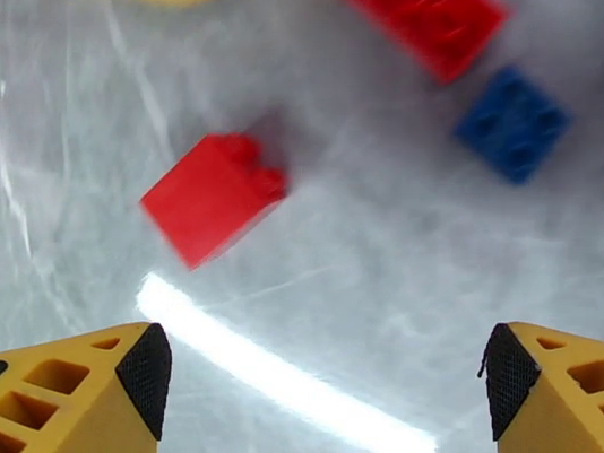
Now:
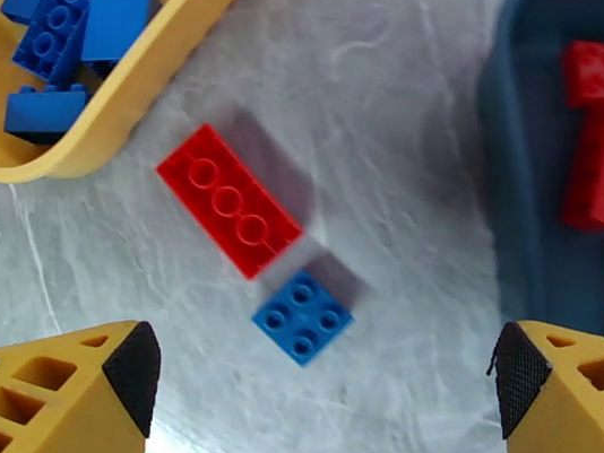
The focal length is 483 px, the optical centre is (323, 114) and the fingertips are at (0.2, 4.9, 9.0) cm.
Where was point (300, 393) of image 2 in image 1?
[506, 231]
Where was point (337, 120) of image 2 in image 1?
out of view
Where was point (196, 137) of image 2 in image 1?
out of view
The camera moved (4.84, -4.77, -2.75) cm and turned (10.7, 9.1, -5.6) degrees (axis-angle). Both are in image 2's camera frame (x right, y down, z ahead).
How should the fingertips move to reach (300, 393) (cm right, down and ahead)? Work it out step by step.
Match in image 1: (506, 231)
Lens distortion: too large to triangulate
Depth ≈ 19.6 cm
Right of the camera ≈ -1.1 cm
Down from the camera ≈ 13.1 cm
Offset = (right, down, depth) − fingertips = (-1.1, 13.1, 19.6) − (0.2, 4.9, 9.0) = (-1.3, 8.2, 10.6) cm
Between the fingers? no
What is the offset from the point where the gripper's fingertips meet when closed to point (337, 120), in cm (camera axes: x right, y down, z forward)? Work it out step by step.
Match in image 1: out of view, so can't triangulate
Depth ≈ 23.1 cm
Right of the camera = (x − centre x) × depth / focal length = (337 − 323) × 23.1 / 483 = 0.7 cm
Down from the camera = (y − centre y) × depth / focal length = (120 − 114) × 23.1 / 483 = 0.3 cm
Offset = (right, down, depth) − fingertips = (0.7, 0.3, 23.1) − (0.2, 4.9, 9.0) = (0.5, -4.6, 14.1) cm
Between the fingers? no
